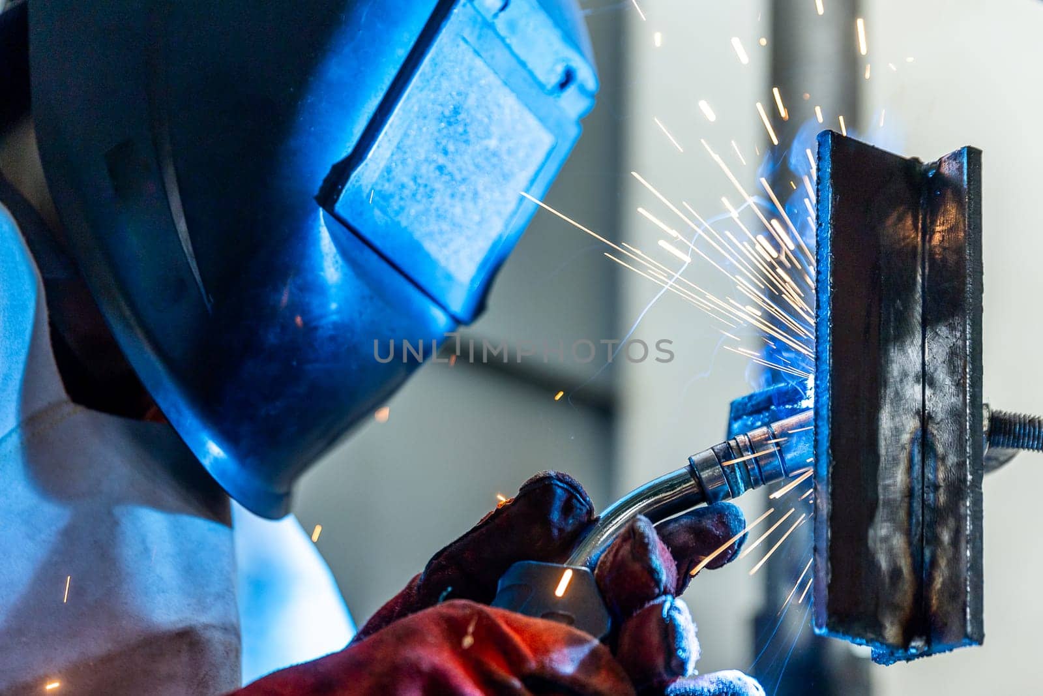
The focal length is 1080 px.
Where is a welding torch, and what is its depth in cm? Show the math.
Location: (655, 504)
Edges: (514, 610), (811, 417)
Size in pixels = √((811 - 514)² + (610 - 417)²) = 354 px
True size ≈ 16.8 cm
Depth = focal length · true size / size in pixels = 1080 · 16.8 / 354 = 51.3 cm
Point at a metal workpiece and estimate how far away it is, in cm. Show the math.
Location: (897, 398)
Edges: (897, 156), (901, 657)
Size in pixels = √((901 - 897)² + (657 - 156)²) = 501 px
True size ≈ 21.6 cm
Depth = focal length · true size / size in pixels = 1080 · 21.6 / 501 = 46.6 cm
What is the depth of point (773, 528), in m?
0.790
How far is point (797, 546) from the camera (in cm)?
78.4
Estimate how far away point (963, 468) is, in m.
0.455
